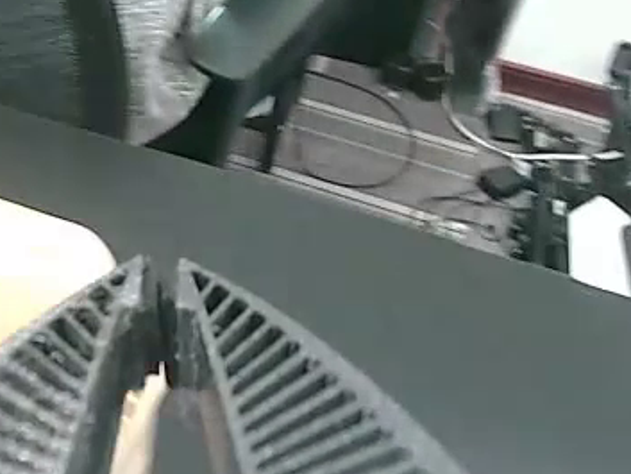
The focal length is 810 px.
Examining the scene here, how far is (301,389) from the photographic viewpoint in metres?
0.10

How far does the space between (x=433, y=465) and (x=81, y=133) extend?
40.8 cm

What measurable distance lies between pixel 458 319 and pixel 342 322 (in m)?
0.06

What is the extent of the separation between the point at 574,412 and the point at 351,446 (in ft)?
1.09

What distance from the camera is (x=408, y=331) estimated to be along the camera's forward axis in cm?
41.3

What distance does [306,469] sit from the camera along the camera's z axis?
0.09 meters

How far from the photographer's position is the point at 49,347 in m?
0.10

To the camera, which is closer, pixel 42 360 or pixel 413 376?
pixel 42 360

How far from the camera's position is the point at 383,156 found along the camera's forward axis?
148.5cm

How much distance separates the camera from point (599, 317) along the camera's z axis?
44.0cm

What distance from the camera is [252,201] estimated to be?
1.480 ft

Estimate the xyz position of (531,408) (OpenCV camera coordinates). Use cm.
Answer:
(9.8, 7.7, 39.8)

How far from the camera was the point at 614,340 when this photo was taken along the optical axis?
0.43 m

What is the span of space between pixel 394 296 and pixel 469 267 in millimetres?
48

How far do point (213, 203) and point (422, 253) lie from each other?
116mm

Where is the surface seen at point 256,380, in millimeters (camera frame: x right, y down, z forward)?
(-7, 18, 102)

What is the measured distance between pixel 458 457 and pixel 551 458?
0.04 metres

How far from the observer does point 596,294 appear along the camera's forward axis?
17.70 inches

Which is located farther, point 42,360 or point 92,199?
point 92,199

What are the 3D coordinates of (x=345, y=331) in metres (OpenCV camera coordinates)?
(0.014, 0.046, 0.407)
